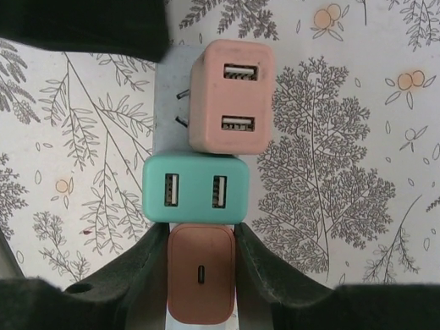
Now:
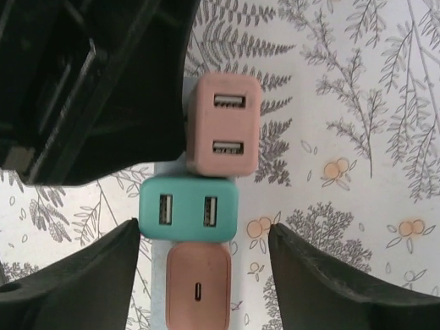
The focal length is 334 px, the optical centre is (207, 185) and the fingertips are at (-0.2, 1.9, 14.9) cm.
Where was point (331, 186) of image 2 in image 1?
[322, 37]
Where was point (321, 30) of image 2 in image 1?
out of view
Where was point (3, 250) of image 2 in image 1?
out of view
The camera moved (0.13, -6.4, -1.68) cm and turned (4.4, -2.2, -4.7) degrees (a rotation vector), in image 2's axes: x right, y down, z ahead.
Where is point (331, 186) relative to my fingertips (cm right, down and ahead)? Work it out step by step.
Match in image 1: (322, 37)
Lens distortion: small
Corrected for the turn = (322, 37) rotated by (-4.4, 2.2, 4.7) degrees = (344, 75)
Shift in y = 75 - 186 = -111 px
Pixels from centre = 75 - 185 = -110 px
Depth = (focal length * move down - pixels from centre * move ahead) / shift = (334 * (-6.4) - (-110) * (-1.68)) / (-111) = (-2137.6 - 184.8) / (-111) = -2322.4 / (-111) = 20.9 cm
Right of the camera = (x - centre x) * depth / focal length = (331 - 207) * 20.9 / 334 = 7.8 cm
Down from the camera = (y - centre y) * depth / focal length = (186 - 185) * 20.9 / 334 = 0.1 cm
From the fingertips = (right, down, depth) - fingertips = (7.8, 0.1, 20.9) - (-0.2, 1.9, 14.9) = (8.0, -1.8, 6.0) cm
Between the fingers? no
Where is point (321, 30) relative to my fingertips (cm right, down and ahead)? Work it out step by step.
Match in image 1: out of view, so can't triangulate
Estimated depth ≈ 19.7 cm
Right of the camera ≈ 6.8 cm
Down from the camera ≈ -9.3 cm
From the fingertips = (right, down, depth) - fingertips = (6.8, -9.3, 19.7) - (-0.2, 1.9, 14.9) = (7.0, -11.2, 4.8) cm
Between the fingers? no
